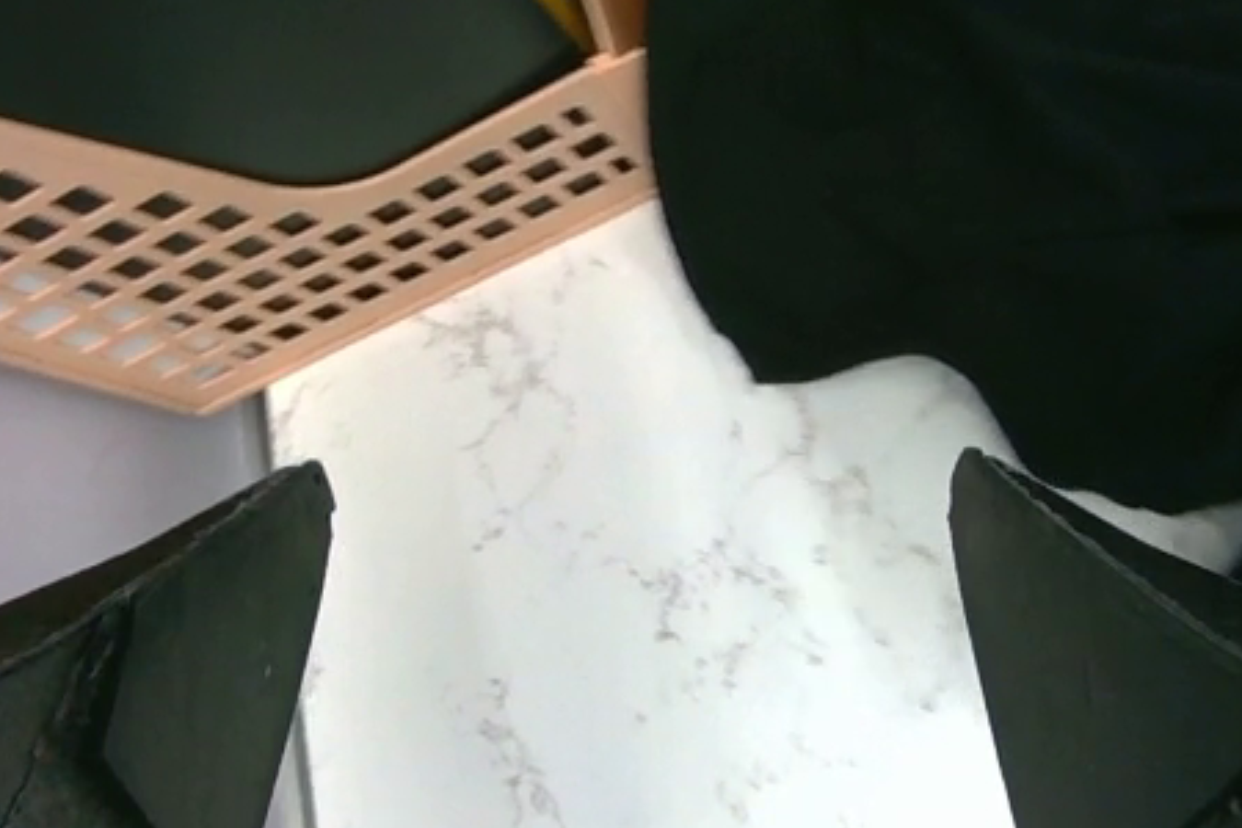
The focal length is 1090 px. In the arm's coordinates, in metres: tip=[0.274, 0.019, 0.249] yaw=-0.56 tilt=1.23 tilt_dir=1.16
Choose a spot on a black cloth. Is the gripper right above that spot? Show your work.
Black cloth: at (1083, 34)
Where the gripper would land: (932, 614)
Error right in the picture ≈ 0.073 m
Error up in the picture ≈ 0.196 m
Picture right, in the arm's axes = (cos(yaw), sin(yaw)) = (cos(-0.56), sin(-0.56)) = (0.847, -0.531)
Picture up, in the arm's axes = (-sin(yaw), cos(yaw)) = (0.531, 0.847)
Move = error right · picture right + error up · picture up = 0.073 · (0.847, -0.531) + 0.196 · (0.531, 0.847) = (0.166, 0.127) m
Target = tip + move = (0.274, 0.019) + (0.166, 0.127) = (0.440, 0.146) m
Length of the move = √(0.166² + 0.127²) = 0.209 m
Lined up (within 0.02 m)? 0.209 ≥ 0.02, so no
